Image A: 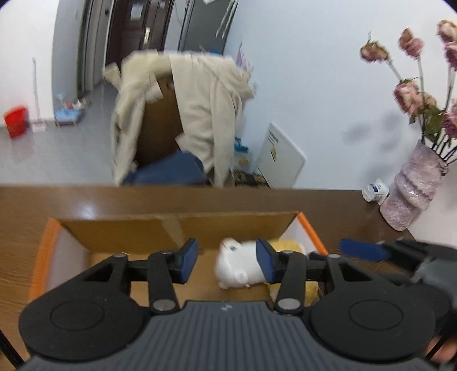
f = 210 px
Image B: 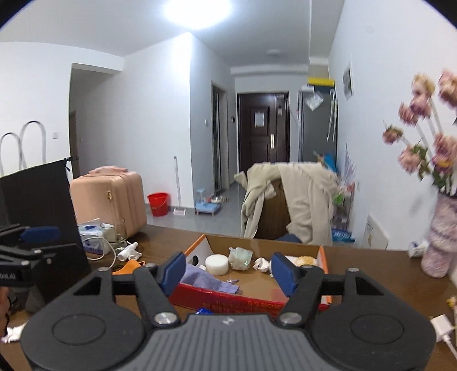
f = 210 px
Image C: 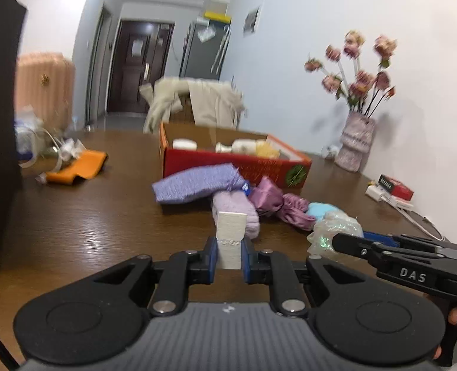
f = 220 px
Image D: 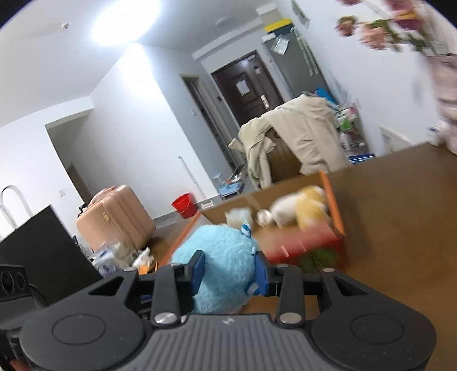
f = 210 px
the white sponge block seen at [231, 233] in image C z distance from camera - 0.148 m
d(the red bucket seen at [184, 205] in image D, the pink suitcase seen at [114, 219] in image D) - 2.474 m
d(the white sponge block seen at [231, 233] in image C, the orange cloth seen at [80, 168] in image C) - 0.365 m
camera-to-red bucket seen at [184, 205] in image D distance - 3.093 m
